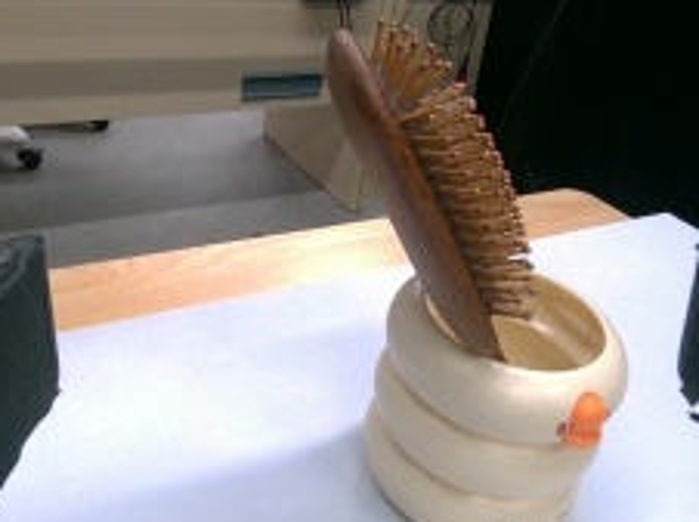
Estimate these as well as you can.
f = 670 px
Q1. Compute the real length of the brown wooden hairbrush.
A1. about 0.107 metres

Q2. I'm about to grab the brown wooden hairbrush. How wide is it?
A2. about 0.039 metres

